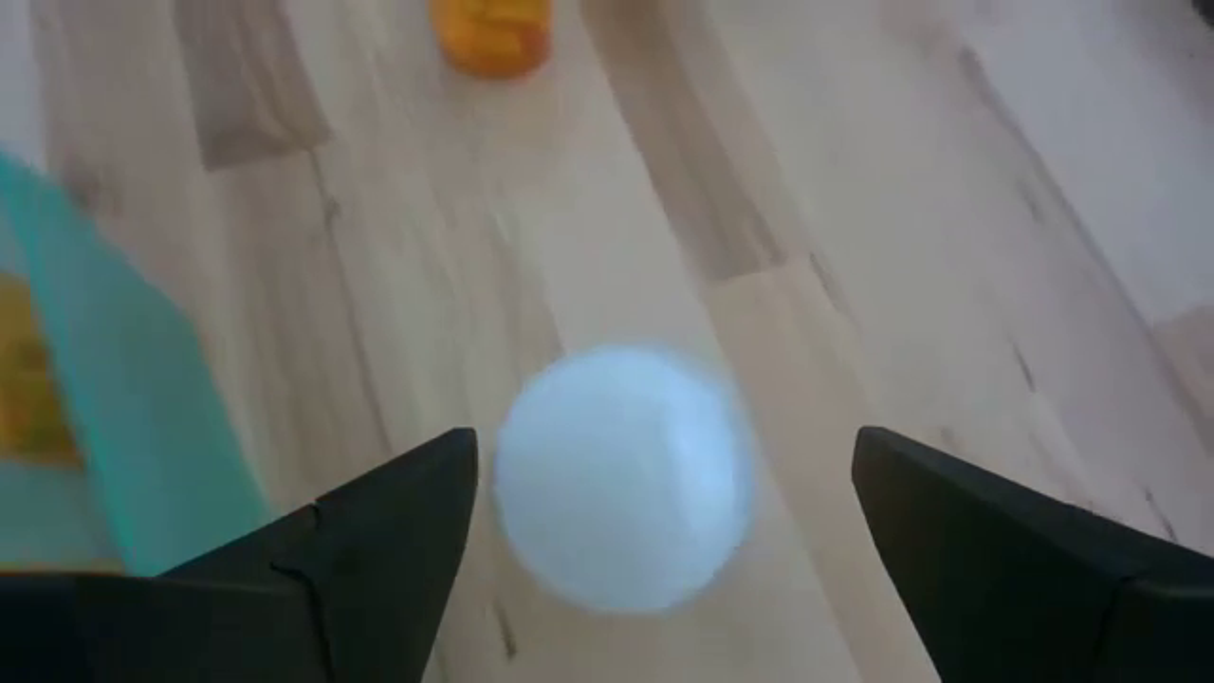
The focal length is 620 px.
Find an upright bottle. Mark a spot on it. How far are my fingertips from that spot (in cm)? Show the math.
Where the fingertips would meet: at (670, 450), depth ≈ 10.9 cm
Upright bottle: at (626, 477), depth ≈ 10.1 cm
Forward = object depth − fingertip depth = 10.1 − 10.9 = -0.8 cm
Right of the fingertips ≈ -0.8 cm
Down from the fingertips ≈ 0.3 cm
Distance = √(forward² + right² + down²) = √((-0.8)² + (-0.8)² + 0.3²) = 1.2 cm
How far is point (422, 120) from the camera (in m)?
0.199
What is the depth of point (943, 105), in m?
0.213
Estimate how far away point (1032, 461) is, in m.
0.176
